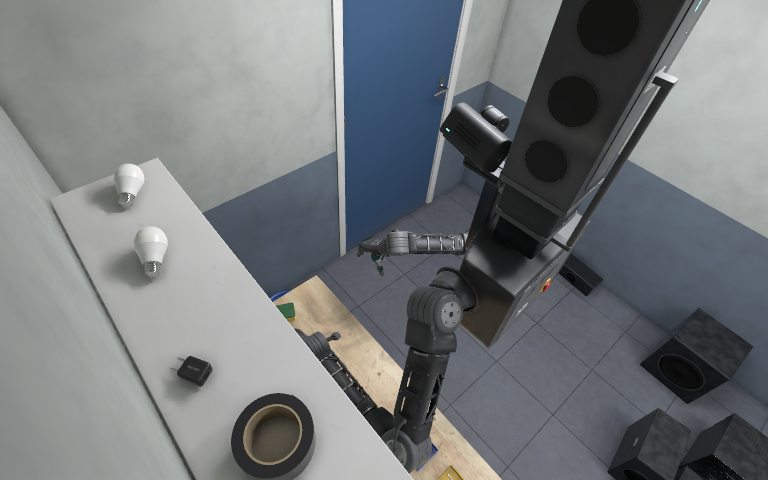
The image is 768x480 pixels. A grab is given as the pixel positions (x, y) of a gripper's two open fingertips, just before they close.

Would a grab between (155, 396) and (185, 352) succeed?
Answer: No

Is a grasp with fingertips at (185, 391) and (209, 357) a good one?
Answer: Yes

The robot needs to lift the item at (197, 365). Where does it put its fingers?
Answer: [[185, 390], [206, 358]]

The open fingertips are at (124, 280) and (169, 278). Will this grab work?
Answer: No

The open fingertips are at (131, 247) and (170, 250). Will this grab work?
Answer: Yes

